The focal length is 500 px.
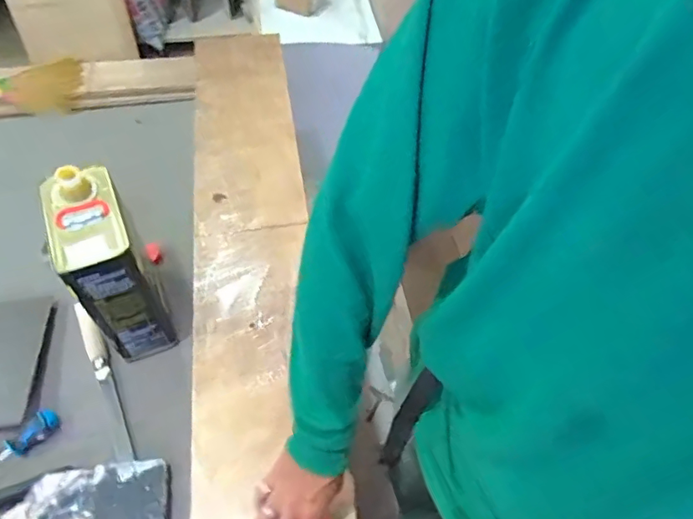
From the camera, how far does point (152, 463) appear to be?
2.171ft

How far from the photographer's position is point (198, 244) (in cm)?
86.0

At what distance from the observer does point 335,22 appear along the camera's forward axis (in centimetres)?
168.2

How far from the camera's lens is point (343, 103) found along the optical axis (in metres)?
1.51

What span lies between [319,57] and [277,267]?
841 mm

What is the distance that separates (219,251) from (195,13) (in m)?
1.94

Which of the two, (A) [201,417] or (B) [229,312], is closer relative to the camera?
(A) [201,417]

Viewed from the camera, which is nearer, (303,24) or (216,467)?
(216,467)

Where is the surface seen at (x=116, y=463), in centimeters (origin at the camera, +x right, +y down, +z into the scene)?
(-30.7, 27.3, 65.5)

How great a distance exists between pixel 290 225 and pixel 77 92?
4.673 feet

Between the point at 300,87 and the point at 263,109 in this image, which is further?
the point at 300,87

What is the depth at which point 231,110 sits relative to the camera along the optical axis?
106.5 centimetres

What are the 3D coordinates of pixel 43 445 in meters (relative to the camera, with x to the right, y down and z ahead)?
(-0.419, 0.258, 0.678)

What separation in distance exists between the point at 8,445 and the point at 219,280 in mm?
367

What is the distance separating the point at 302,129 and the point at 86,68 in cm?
101.9

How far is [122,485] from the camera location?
2.094 ft

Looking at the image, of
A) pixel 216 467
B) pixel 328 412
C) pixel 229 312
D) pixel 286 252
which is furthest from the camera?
pixel 286 252

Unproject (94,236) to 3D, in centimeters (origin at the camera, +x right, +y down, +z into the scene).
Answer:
(-30.5, -2.8, 60.3)

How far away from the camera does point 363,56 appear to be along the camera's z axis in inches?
59.86

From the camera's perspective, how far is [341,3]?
1699 mm

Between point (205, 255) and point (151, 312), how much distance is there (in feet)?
0.59

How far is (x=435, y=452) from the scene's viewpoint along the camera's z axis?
1.656 ft

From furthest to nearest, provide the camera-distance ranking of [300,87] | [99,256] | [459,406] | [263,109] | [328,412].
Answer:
[300,87] > [263,109] > [99,256] > [328,412] > [459,406]
